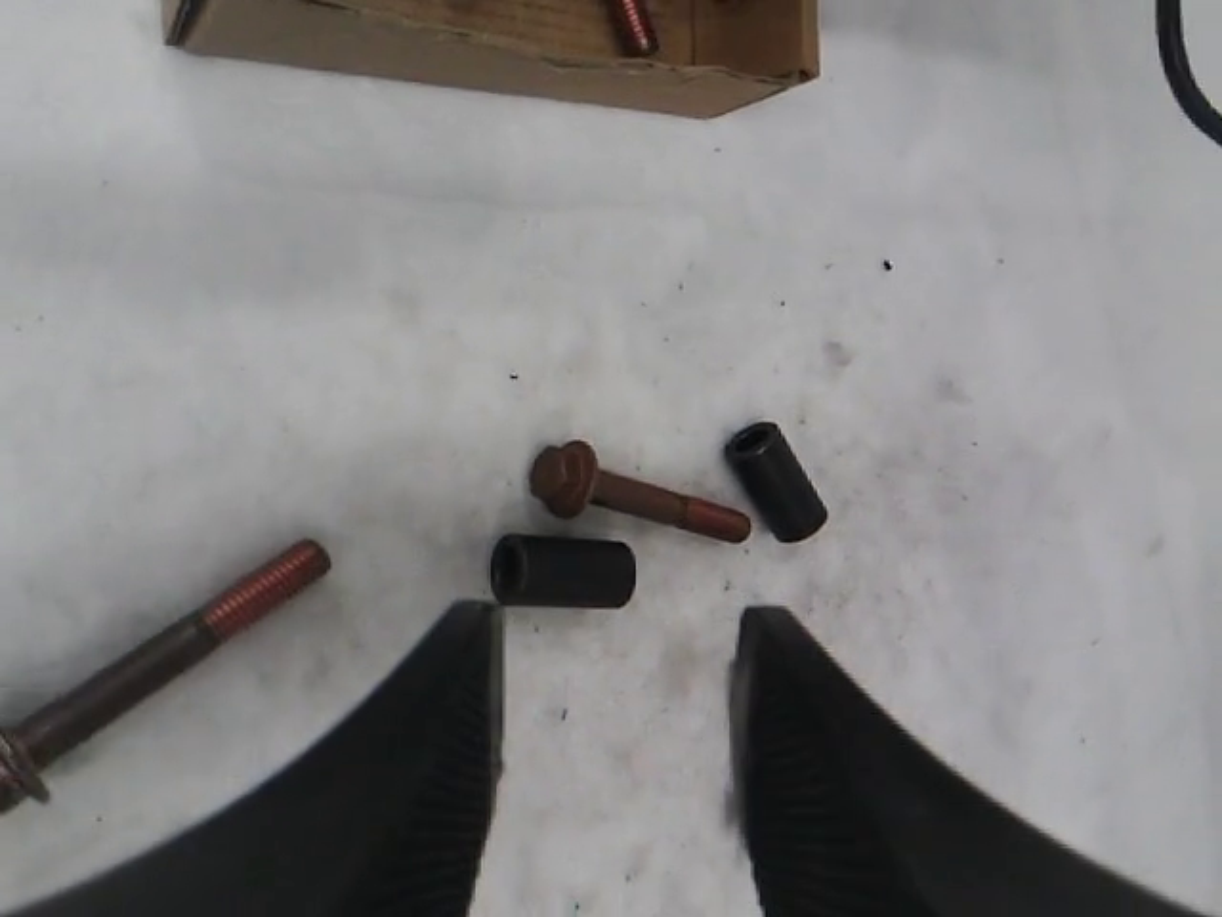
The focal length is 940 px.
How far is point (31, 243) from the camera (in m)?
0.185
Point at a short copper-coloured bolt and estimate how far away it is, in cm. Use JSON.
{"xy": [640, 493], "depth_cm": 25.2}
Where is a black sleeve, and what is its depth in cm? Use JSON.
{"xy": [562, 572], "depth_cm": 23.1}
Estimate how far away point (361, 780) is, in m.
0.076
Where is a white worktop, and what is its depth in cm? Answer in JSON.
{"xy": [993, 306], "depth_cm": 35.7}
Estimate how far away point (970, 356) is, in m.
0.348
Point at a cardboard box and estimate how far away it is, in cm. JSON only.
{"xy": [478, 58], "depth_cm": 21.2}
